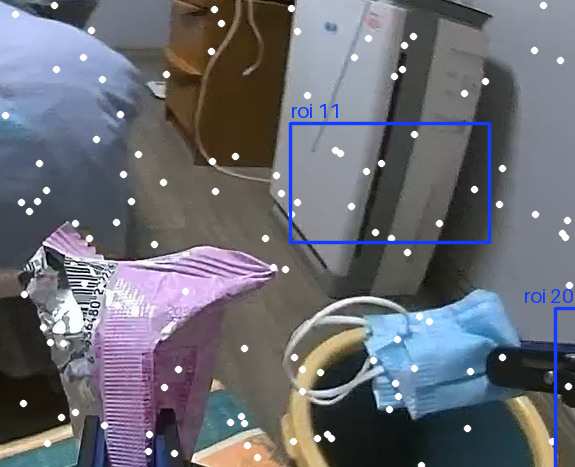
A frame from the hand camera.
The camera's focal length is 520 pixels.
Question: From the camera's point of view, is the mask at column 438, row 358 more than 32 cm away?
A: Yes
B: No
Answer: B

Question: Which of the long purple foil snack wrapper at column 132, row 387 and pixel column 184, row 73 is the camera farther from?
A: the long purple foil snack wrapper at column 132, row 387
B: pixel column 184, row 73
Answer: B

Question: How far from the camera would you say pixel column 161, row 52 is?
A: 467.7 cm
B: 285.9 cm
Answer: B

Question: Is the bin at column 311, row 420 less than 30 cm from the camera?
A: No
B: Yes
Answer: A

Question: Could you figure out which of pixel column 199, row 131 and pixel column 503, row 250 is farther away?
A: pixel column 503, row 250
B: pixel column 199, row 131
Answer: B

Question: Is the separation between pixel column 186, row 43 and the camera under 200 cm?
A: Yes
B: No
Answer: A

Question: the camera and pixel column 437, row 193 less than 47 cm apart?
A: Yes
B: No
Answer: B

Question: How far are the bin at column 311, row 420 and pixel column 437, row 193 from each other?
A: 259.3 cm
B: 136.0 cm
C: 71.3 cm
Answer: C

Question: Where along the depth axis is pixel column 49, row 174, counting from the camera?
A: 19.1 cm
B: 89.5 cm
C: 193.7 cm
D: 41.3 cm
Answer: D

